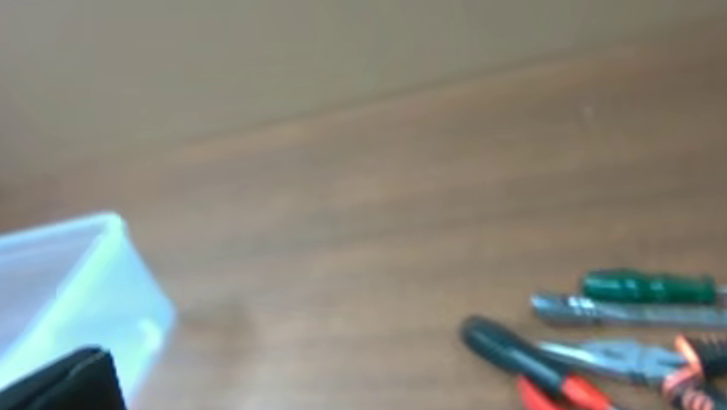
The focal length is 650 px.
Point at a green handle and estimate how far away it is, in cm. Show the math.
Pixel: (613, 286)
Opposite edges: (581, 284), (713, 287)
Apparent size = √((713 - 581)² + (287 - 284)²) = 132 px
Physical size ≈ 7.0 cm
Depth = focal length × physical size / apparent size = 650 × 7.0 / 132 = 34.5 cm
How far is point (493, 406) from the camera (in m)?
0.349
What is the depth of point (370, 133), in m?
0.651
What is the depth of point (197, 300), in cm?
52.1
